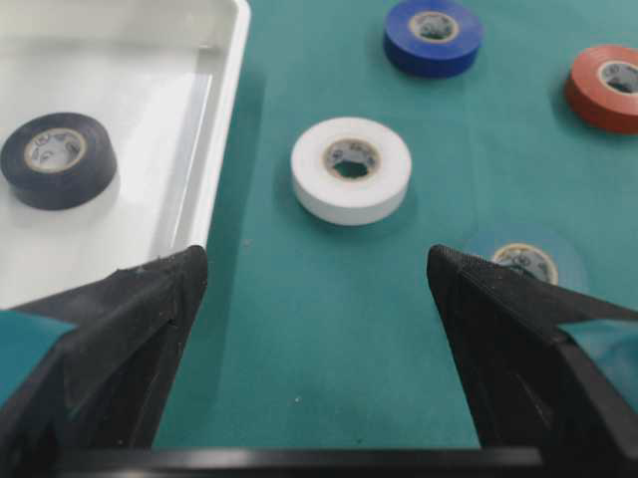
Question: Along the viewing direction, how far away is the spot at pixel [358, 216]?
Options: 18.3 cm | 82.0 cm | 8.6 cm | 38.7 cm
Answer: 38.7 cm

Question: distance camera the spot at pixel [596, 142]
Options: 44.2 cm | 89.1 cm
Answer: 44.2 cm

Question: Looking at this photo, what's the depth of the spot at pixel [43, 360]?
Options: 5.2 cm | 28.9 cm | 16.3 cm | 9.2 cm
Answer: 9.2 cm

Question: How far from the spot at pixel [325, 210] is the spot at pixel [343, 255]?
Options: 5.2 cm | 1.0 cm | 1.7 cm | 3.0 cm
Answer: 3.0 cm

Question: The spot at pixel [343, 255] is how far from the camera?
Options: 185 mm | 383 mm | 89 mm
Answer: 383 mm

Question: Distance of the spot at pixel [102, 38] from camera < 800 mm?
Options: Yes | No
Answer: Yes

